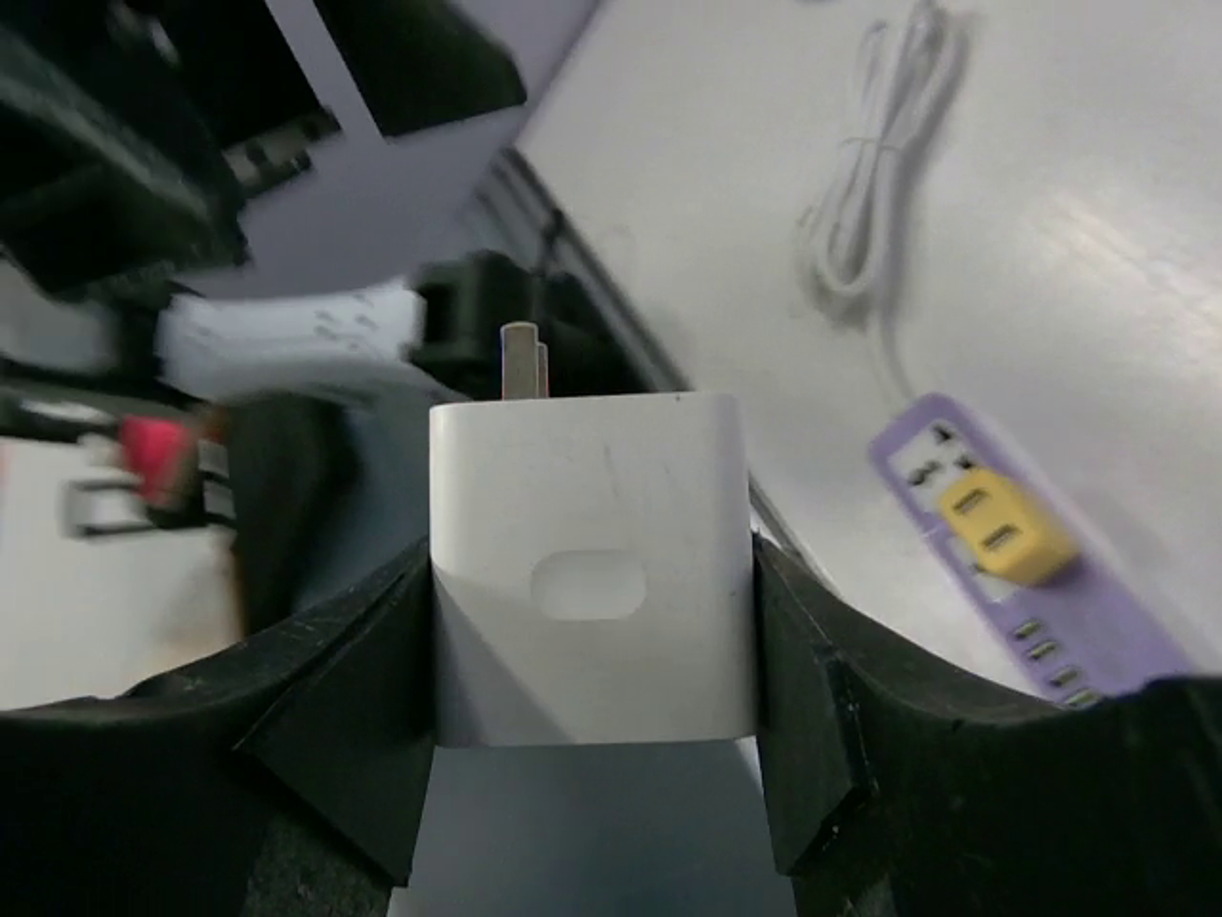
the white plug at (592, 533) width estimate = 5.2 cm
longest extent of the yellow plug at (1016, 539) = 5.1 cm
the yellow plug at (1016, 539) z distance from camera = 27.6 cm
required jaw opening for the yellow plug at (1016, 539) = 3.1 cm
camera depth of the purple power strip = 29.6 cm
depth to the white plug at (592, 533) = 12.0 cm
